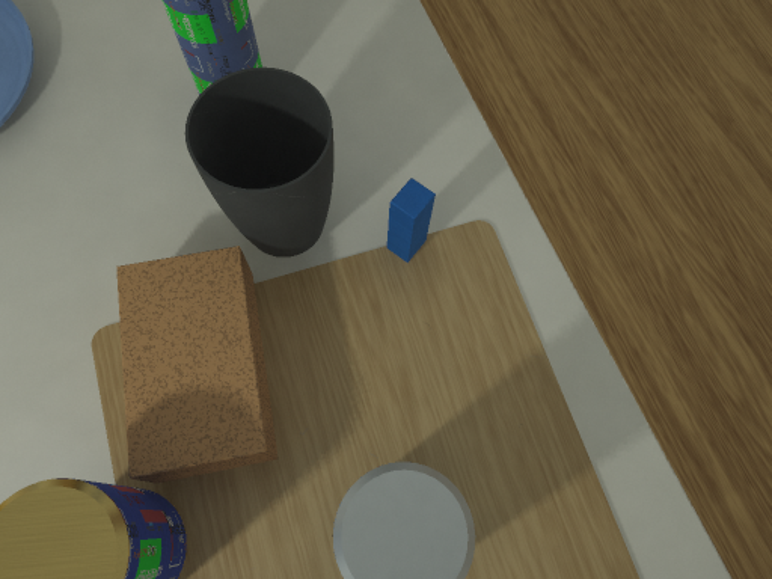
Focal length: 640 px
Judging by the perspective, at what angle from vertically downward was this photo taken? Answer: 20°.
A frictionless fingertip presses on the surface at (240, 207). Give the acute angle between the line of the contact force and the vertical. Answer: 88°.
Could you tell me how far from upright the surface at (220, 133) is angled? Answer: 4°.
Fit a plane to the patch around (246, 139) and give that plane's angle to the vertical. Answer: 6°.
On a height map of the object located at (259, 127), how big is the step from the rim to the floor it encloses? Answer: 113 millimetres.
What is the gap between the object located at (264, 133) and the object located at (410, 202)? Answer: 39 millimetres.
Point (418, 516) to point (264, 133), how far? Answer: 270 millimetres.
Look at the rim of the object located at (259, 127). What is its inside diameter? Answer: 80 millimetres.
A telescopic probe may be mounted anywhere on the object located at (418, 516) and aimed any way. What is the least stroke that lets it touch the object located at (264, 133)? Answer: 157 millimetres.
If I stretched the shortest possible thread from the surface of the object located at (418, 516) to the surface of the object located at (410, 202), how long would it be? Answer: 152 millimetres.
